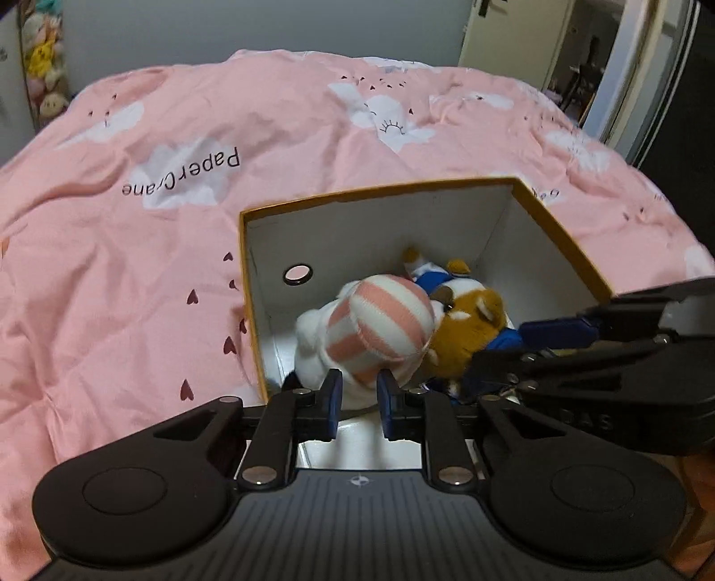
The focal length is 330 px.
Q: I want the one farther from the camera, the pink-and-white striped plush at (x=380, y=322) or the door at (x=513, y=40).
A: door
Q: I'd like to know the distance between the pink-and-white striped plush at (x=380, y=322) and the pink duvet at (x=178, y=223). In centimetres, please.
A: 30.3
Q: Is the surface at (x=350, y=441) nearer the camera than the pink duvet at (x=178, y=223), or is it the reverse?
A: surface at (x=350, y=441)
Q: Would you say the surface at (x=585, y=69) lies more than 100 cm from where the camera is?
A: yes
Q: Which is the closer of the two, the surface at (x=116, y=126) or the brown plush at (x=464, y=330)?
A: brown plush at (x=464, y=330)
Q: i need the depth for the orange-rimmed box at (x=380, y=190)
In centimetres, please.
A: 21.3
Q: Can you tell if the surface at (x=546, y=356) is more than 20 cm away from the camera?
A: no
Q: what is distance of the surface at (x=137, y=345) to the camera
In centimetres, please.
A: 21.6
